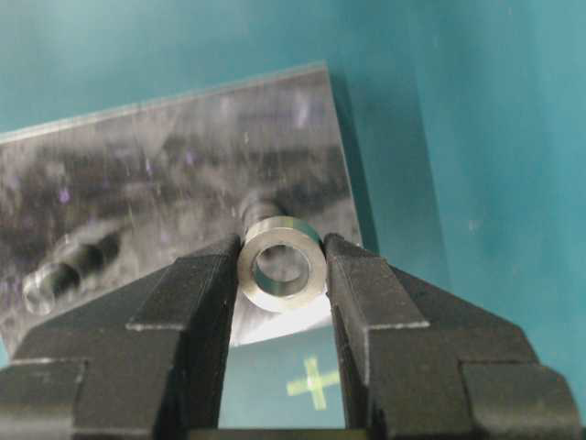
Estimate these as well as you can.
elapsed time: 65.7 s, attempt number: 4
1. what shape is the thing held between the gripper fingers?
it's a round ring with a hole through the middle.
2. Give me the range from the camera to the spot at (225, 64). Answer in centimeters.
24.6
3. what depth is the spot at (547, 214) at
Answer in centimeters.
26.6
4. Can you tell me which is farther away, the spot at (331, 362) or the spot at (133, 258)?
spot at (331, 362)
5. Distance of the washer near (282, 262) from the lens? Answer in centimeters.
23.7
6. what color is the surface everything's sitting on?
it's a teal, blue-green surface.
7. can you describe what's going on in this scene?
two dark gripper fingers are pinching a shiny metallic piece above a reflective gray plate. the plate has short pegs sticking up from it, and there's a yellowish cross-shaped mark nearby.
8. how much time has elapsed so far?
65.7 s have elapsed.
